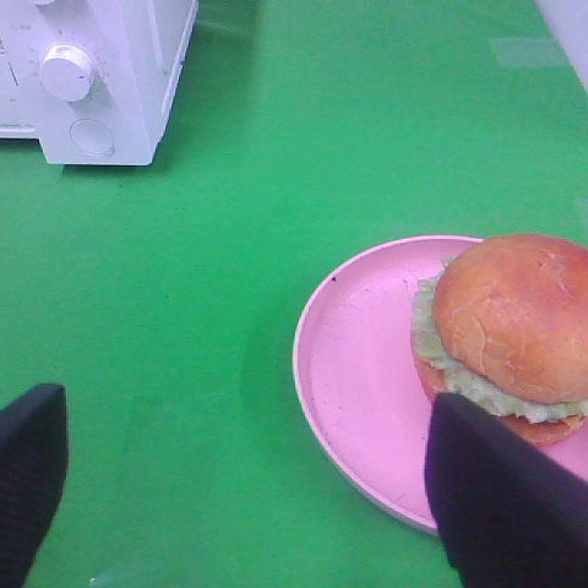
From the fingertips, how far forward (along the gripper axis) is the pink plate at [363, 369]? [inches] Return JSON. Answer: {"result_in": 9.7}
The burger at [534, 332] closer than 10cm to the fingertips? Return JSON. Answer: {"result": false}
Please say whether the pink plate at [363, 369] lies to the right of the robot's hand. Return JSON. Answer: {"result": true}
